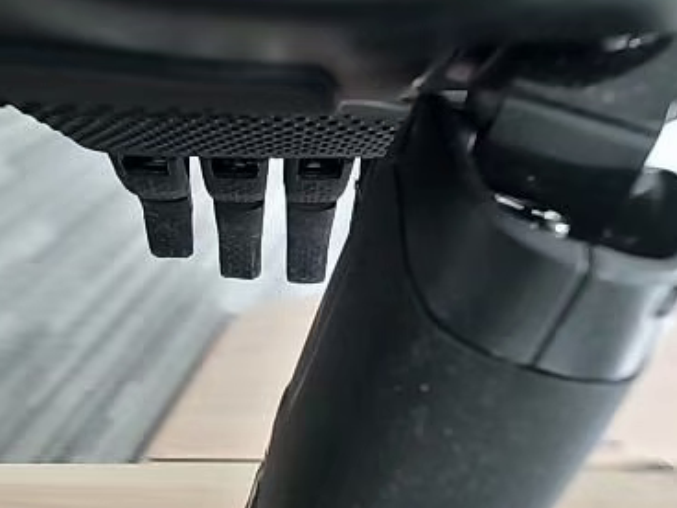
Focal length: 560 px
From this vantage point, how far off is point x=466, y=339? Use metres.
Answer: about 0.057 m
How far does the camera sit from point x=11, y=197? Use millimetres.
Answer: about 840 mm
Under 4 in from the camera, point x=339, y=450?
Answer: yes
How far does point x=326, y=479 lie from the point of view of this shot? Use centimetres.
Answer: about 6.6 cm
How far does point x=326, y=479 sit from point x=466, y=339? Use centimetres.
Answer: about 2.5 cm
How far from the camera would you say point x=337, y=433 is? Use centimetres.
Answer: about 6.5 cm
